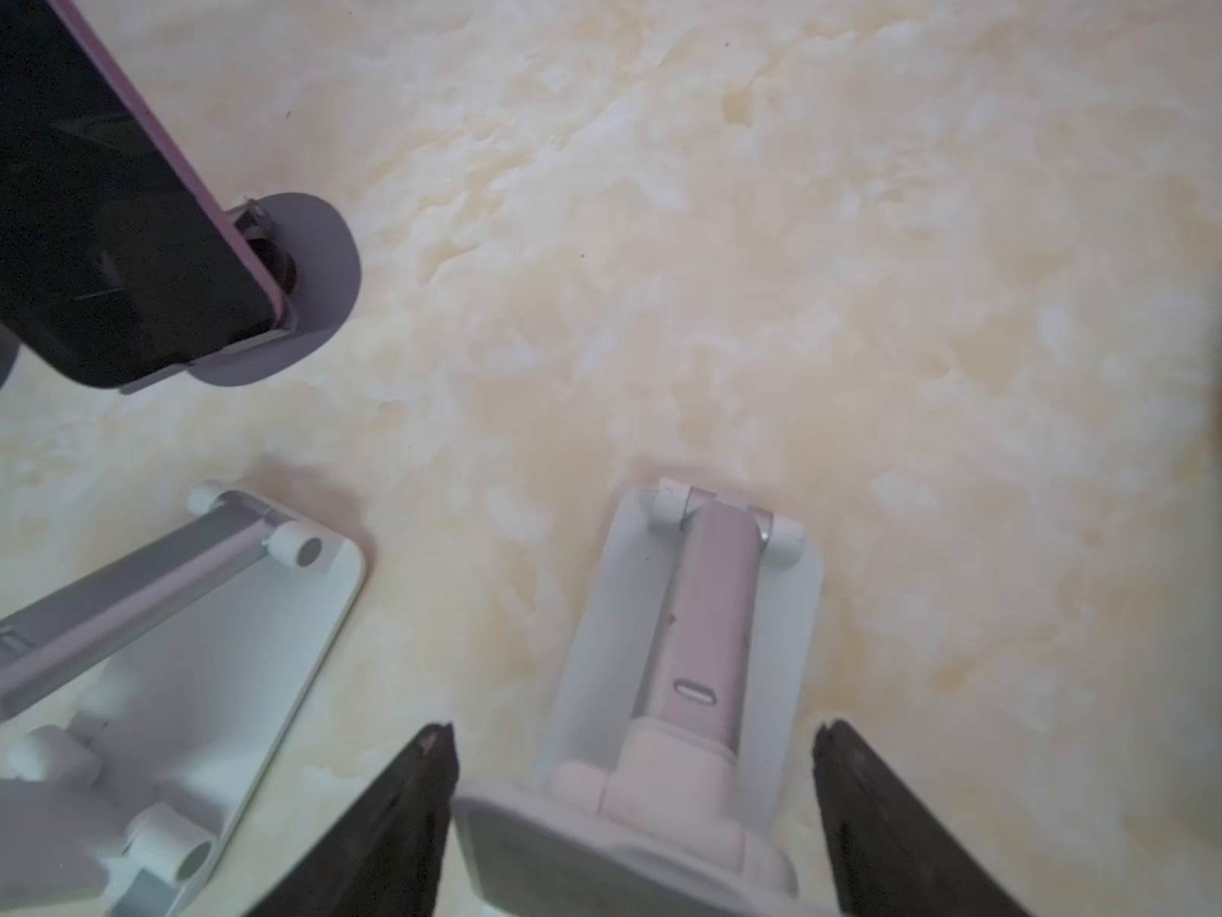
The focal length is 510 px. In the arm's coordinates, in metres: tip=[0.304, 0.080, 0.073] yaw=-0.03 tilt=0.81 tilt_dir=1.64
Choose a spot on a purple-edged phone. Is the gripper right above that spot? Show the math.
Purple-edged phone: pixel (61, 212)
Where the gripper would land: (624, 753)
Gap right in the picture ≈ -0.149 m
Gap up in the picture ≈ 0.123 m
Picture right, in the arm's axes = (cos(yaw), sin(yaw)) = (cos(-0.03), sin(-0.03)) = (1.000, -0.030)
Picture up, in the arm's axes = (-sin(yaw), cos(yaw)) = (0.030, 1.000)
Move = gap right · picture right + gap up · picture up = -0.149 · (1.000, -0.030) + 0.123 · (0.030, 1.000) = (-0.145, 0.127) m
Goal = tip + move = (0.304, 0.080) + (-0.145, 0.127) = (0.159, 0.207) m
Length of the move = √((-0.145)² + 0.127²) = 0.193 m
Lined up (within 0.02 m)? 0.193 ≥ 0.02, so no
